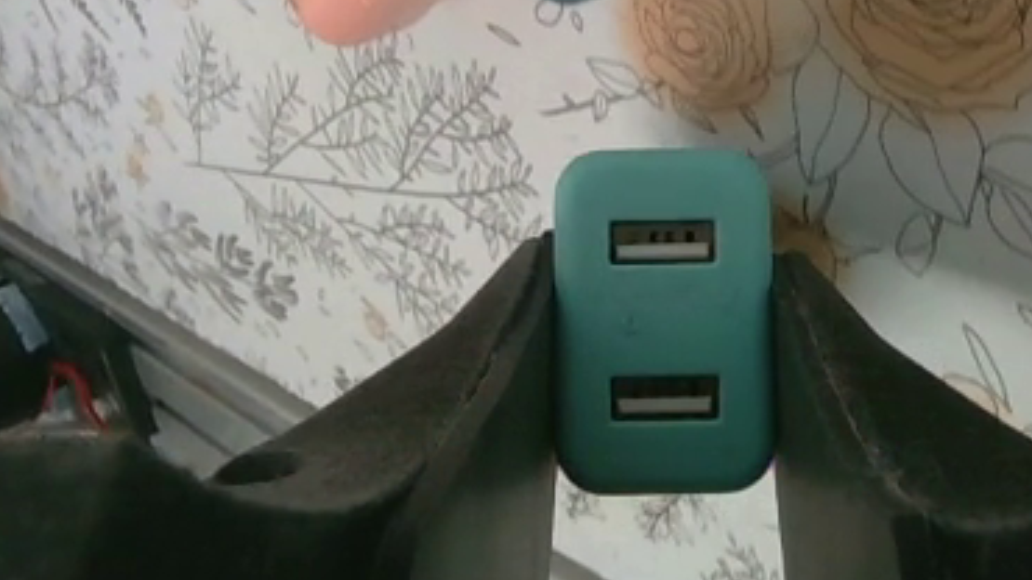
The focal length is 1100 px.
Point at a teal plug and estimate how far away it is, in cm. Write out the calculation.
Location: (659, 363)
Edge pixels: (660, 148), (666, 491)
Apparent span = sqrt((666 - 660)**2 + (491 - 148)**2) = 343 px
Real span ~ 3.9 cm
Distance = focal length * real span / apparent span = 1100 * 3.9 / 343 = 12.5 cm
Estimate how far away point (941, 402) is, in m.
0.090
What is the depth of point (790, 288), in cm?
12.4
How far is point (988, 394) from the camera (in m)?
0.154
